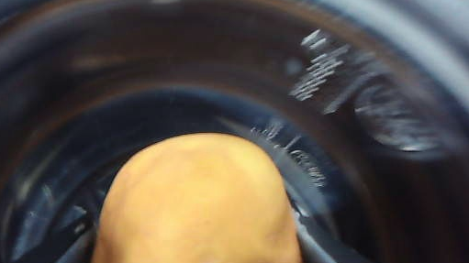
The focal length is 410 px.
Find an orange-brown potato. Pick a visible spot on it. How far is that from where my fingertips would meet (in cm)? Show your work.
Where the fingertips would meet: pixel (191, 223), depth ≈ 13.4 cm
Orange-brown potato: pixel (197, 246), depth ≈ 9.4 cm
Ahead = object depth − fingertip depth = 9.4 − 13.4 = -4.0 cm
Right of the fingertips ≈ 0.1 cm
Down from the fingertips ≈ -0.3 cm
Straight-line distance = √(ahead² + right² + down²) = √((-4.0)² + 0.1² + (-0.3)²) = 4.0 cm
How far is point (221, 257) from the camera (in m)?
0.094
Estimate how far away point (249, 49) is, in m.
0.156
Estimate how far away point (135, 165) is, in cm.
11.3
